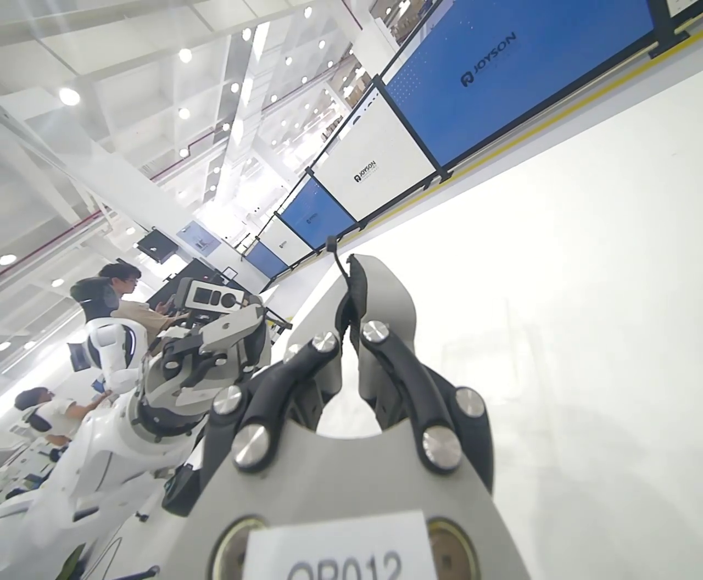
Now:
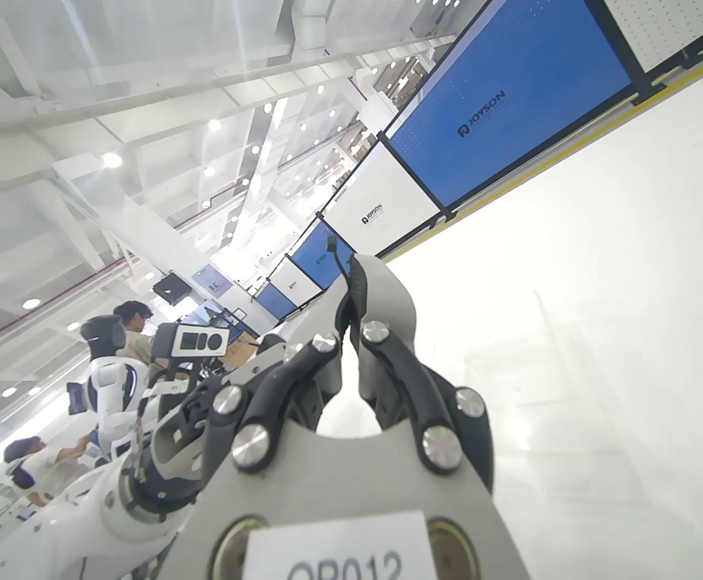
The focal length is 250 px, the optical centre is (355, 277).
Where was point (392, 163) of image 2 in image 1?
[388, 114]
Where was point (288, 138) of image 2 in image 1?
[272, 74]
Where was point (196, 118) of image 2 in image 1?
[163, 45]
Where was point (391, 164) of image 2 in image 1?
[387, 115]
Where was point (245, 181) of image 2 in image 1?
[225, 126]
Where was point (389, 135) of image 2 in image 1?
[385, 80]
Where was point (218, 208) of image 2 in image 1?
[197, 158]
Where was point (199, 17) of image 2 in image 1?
out of view
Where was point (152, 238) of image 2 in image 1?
[129, 191]
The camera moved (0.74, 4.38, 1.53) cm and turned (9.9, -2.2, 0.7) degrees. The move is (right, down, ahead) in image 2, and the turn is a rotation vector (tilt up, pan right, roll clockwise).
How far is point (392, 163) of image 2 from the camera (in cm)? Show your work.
In image 1: (388, 114)
Lens distortion: small
Without the rotation = (388, 114) rotated by (-9.9, 2.2, -0.7) degrees = (393, 169)
Parallax in y = 169 - 163 = 6 px, too small to triangulate
Depth by eye ≈ 238.9 cm
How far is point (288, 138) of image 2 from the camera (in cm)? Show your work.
In image 1: (272, 74)
Lens distortion: small
Without the rotation = (272, 74) rotated by (-9.9, 2.2, -0.7) degrees = (289, 140)
Parallax in y = 140 - 138 = 2 px, too small to triangulate
Depth by eye ≈ 695.7 cm
